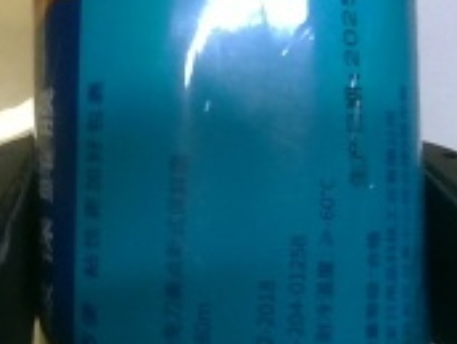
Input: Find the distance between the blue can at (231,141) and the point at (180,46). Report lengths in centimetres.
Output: ~1.3 cm.
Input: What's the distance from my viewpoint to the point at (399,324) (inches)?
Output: ~3.0 in.
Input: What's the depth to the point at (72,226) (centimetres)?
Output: ~7.1 cm.
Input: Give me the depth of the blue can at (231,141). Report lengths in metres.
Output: ~0.071 m.
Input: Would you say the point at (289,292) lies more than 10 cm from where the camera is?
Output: Nope.
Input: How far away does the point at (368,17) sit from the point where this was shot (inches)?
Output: ~3.0 in.
